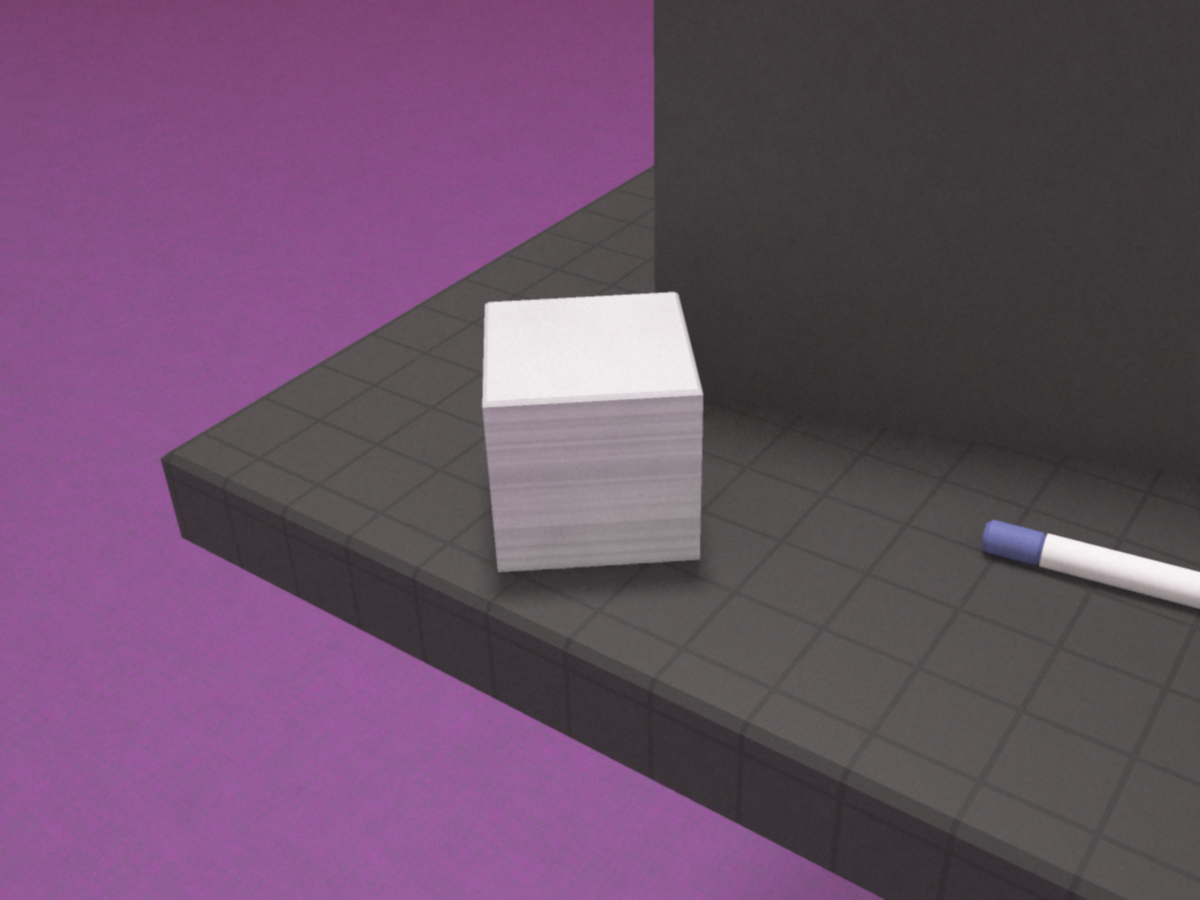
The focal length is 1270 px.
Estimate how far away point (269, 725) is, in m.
1.24
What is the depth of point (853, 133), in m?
0.29
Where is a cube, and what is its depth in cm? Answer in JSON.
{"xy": [592, 432], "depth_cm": 26.6}
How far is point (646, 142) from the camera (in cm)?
251.1
